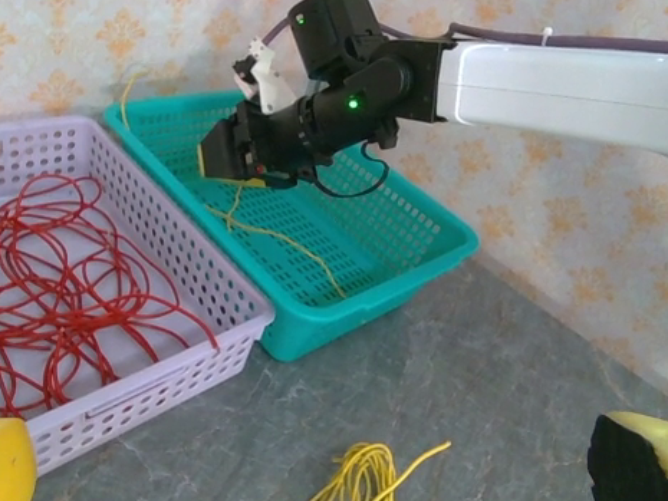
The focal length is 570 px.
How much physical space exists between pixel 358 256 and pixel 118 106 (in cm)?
31.6

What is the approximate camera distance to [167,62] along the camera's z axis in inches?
26.20

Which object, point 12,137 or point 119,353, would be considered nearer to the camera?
point 119,353

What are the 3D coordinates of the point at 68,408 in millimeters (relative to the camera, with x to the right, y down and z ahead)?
(-161, 96, 335)

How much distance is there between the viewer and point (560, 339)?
67.7 centimetres

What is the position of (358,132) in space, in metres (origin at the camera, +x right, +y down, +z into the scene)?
(0.020, -0.100, 0.477)

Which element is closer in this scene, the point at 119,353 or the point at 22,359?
the point at 22,359

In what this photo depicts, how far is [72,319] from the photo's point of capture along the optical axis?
0.463 m

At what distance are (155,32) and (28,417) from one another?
0.437 m

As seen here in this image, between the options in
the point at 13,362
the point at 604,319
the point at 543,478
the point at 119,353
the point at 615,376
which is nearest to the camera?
the point at 13,362

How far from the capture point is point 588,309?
0.737 meters

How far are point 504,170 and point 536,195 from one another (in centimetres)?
5.3

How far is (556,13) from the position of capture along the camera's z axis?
65.7 centimetres

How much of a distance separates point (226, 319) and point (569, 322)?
48.3cm

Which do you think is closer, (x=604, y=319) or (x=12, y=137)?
(x=12, y=137)

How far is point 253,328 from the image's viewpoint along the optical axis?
428 mm

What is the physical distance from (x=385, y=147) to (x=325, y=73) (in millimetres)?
82

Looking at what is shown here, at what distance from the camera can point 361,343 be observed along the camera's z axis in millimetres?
571

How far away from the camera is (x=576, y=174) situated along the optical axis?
0.698m

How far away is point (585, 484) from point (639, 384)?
191 mm

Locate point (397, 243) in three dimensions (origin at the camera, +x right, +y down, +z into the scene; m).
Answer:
(0.071, -0.008, 0.647)

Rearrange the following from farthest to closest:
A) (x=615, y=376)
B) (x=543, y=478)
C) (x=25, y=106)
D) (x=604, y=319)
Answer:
1. (x=604, y=319)
2. (x=615, y=376)
3. (x=25, y=106)
4. (x=543, y=478)

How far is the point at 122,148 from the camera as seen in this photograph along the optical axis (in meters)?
0.570
